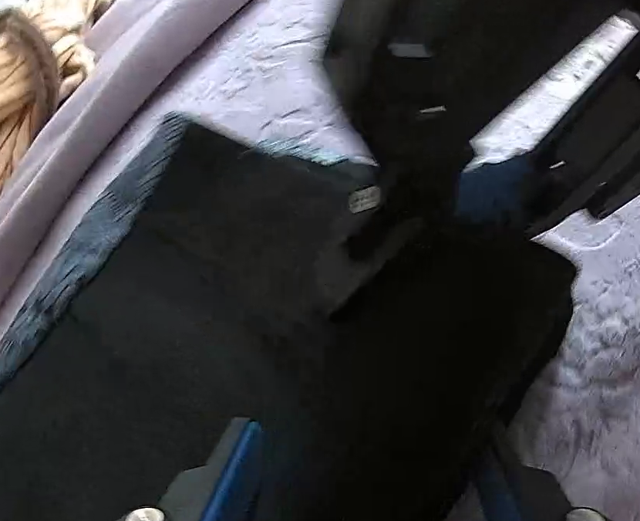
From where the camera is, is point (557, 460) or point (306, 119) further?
point (306, 119)

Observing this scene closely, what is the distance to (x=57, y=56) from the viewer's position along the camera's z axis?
0.396 meters

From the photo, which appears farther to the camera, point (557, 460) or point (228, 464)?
point (557, 460)

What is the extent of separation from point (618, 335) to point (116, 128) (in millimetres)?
342

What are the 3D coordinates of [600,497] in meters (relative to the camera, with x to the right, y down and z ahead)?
(0.100, 0.084, 0.134)

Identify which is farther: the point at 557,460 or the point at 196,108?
the point at 196,108

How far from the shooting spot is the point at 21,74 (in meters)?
0.388

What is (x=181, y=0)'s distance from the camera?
318mm

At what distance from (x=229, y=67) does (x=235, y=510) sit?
0.285m

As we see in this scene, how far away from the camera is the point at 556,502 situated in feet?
0.239

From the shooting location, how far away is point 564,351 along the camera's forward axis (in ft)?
0.542

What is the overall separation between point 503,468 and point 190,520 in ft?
0.209

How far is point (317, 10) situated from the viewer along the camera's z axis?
29.5 cm

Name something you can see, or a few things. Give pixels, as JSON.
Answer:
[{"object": "tiny label", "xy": [363, 199]}, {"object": "black pants", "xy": [223, 319]}]

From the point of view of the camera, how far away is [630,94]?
83mm

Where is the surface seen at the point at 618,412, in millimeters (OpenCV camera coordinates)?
(111, 55, 145)

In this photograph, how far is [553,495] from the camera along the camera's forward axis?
0.246 ft

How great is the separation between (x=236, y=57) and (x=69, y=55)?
0.850 ft
